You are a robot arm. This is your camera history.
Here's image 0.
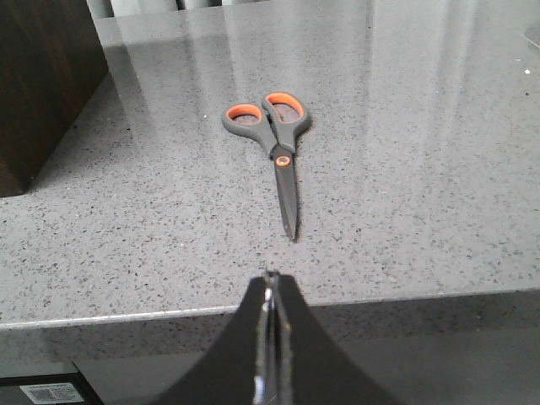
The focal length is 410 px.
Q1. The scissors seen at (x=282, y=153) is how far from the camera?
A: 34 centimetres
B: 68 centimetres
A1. A

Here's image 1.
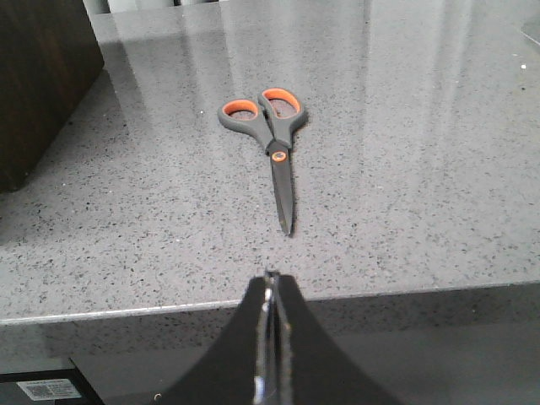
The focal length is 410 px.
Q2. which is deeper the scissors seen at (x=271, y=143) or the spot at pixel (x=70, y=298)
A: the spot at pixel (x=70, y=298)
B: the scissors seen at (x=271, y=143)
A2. B

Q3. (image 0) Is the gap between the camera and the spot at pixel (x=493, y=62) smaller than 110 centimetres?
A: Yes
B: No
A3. A

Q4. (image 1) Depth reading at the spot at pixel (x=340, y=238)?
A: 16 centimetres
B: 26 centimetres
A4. B

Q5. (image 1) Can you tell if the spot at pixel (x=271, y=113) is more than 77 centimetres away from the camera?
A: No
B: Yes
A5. A

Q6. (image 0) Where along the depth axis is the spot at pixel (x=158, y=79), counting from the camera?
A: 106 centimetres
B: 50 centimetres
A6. B

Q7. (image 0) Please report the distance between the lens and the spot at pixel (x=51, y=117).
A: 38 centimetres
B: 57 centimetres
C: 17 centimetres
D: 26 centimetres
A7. A

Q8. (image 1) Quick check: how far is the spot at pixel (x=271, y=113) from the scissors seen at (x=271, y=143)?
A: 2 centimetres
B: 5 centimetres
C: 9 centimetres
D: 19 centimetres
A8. B

